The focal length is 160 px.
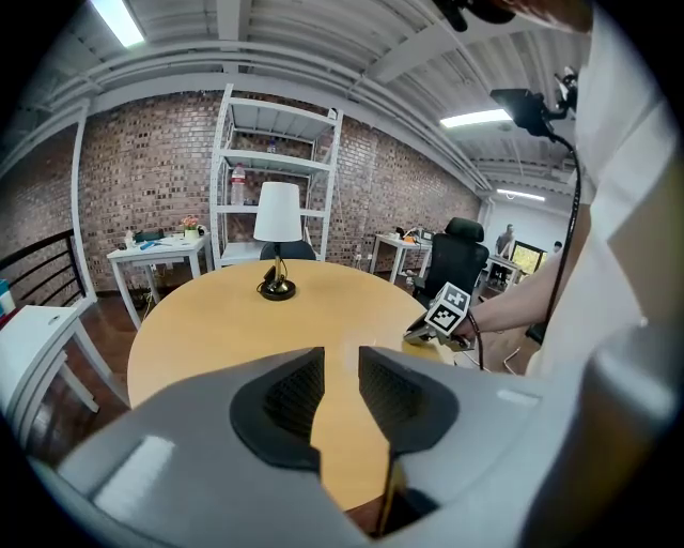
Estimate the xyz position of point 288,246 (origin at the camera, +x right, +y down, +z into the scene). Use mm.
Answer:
(-430, -205, 1223)

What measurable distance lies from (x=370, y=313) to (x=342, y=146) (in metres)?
2.218

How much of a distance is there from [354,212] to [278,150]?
1297 millimetres

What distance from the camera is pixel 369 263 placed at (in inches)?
110.18

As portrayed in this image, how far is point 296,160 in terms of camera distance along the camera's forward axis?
44.16 inches

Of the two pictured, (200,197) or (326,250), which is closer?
(200,197)

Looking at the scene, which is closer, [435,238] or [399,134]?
[435,238]

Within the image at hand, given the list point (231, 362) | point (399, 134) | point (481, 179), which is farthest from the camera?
point (481, 179)

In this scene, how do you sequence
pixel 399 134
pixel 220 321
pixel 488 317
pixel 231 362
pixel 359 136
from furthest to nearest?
pixel 399 134, pixel 359 136, pixel 220 321, pixel 231 362, pixel 488 317

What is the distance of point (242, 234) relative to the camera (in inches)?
66.23

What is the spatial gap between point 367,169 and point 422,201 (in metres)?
1.480

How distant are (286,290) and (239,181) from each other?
1029 mm

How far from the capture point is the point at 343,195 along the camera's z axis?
211.2 centimetres

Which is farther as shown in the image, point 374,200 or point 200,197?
point 374,200

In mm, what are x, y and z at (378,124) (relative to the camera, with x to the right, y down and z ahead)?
(542, -2223, 1886)

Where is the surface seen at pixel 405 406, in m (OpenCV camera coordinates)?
(0.035, 0.074, 0.071)

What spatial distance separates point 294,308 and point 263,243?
1.453 metres

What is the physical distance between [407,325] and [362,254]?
2206 mm

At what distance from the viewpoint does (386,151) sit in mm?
2136

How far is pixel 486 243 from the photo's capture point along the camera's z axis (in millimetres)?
4267

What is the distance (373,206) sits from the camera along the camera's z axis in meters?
2.407

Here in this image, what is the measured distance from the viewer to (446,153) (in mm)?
2411

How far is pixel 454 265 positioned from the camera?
4.059 feet
